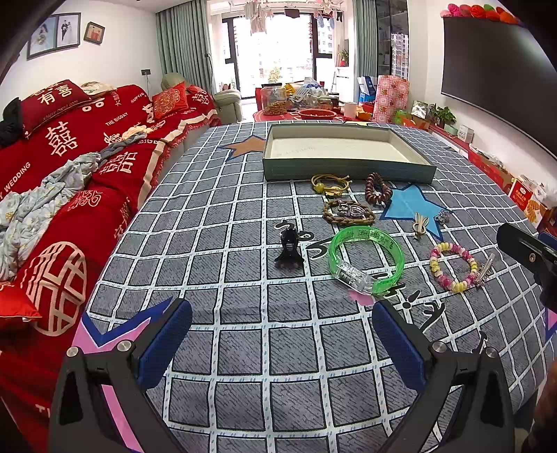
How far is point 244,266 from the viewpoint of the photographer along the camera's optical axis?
0.662 ft

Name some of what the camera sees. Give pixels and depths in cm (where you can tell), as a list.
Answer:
- cluttered low table [299,105]: 124.7 cm
- pink-yellow bead bracelet [453,267]
- brown bead bracelet [378,188]
- woven band [348,213]
- shallow grey-green box [348,171]: 29.9 cm
- red sofa [36,160]

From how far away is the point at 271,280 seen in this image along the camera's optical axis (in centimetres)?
18.8

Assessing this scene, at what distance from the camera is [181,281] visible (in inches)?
7.60

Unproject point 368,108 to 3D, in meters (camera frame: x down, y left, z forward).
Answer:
(-1.728, -1.160, 2.312)

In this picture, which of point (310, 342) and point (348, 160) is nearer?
point (310, 342)

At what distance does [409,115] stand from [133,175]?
2.858 metres

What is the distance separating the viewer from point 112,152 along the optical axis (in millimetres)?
902

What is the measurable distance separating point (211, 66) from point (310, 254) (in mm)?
3632

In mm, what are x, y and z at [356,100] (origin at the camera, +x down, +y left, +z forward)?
(-2278, -1248, 2875)

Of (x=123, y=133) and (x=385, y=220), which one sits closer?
(x=385, y=220)

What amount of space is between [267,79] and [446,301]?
505.2cm

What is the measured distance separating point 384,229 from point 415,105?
2977 mm

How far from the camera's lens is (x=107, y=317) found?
0.504ft

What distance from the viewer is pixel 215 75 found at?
267.5cm

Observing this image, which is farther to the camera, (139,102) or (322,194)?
(139,102)

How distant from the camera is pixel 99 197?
0.611m

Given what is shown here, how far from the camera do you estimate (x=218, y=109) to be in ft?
7.032
